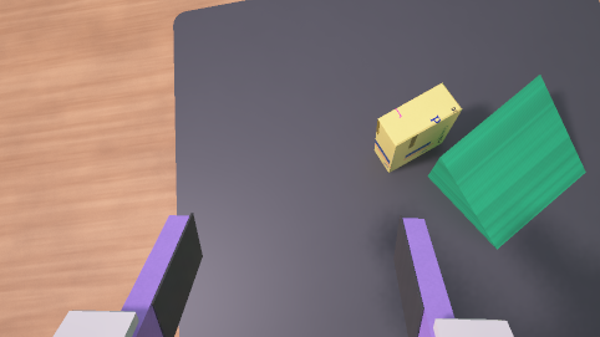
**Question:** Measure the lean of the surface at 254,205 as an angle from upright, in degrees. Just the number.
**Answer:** 90

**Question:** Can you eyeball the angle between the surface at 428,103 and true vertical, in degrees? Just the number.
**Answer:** 90

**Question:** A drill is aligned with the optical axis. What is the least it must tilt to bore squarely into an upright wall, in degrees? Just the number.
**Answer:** 73

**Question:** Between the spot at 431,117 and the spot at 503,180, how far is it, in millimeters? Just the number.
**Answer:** 64

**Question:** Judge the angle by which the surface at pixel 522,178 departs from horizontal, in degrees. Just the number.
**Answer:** 36

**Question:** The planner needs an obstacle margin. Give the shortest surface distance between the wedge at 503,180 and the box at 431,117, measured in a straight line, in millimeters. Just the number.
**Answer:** 11

